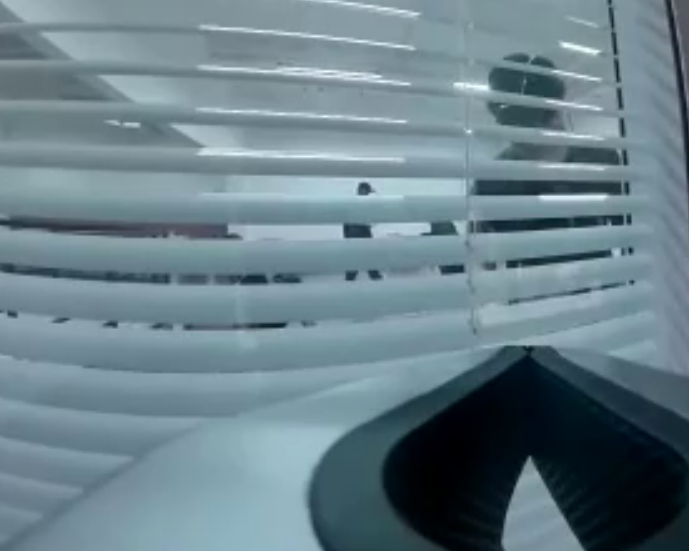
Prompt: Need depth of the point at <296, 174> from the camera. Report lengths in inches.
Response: around 6.9 inches

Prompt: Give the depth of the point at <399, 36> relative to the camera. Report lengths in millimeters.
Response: around 170 millimeters

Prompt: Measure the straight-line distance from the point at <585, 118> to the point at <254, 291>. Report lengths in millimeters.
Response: around 197 millimeters

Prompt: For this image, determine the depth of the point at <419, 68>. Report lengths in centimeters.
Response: around 17.2 centimeters

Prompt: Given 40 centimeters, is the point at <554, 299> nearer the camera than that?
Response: yes

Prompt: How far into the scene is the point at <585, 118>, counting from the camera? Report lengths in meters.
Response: around 0.174 meters

